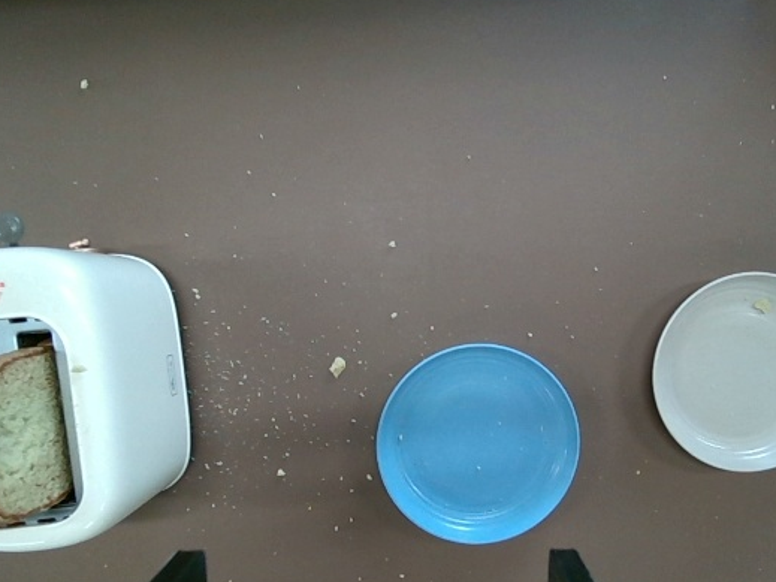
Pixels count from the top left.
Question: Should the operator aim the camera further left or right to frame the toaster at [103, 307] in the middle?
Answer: left

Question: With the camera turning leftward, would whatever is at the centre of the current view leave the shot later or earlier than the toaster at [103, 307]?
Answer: earlier

